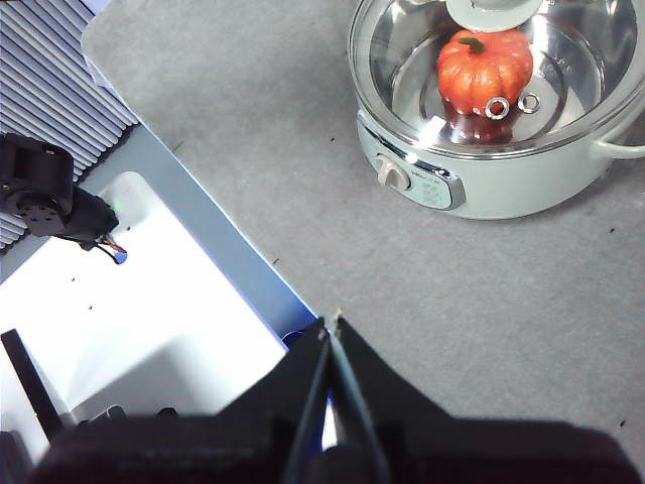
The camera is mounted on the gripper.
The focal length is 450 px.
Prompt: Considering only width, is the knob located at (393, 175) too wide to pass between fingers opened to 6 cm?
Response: no

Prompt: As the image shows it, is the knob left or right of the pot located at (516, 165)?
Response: left

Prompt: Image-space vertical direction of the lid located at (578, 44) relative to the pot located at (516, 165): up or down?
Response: up

